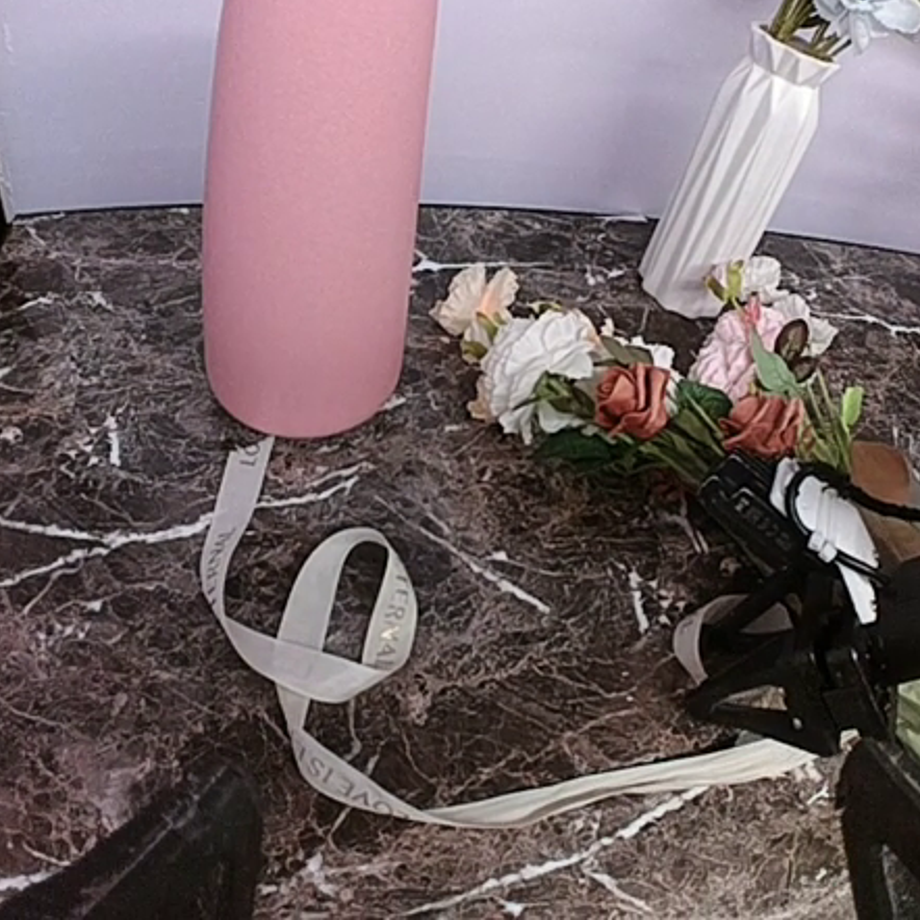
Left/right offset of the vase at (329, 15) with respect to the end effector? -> left 82 millimeters
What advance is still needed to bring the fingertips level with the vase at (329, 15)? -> approximately 214 millimeters
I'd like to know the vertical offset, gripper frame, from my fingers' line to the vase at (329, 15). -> up 134 millimeters
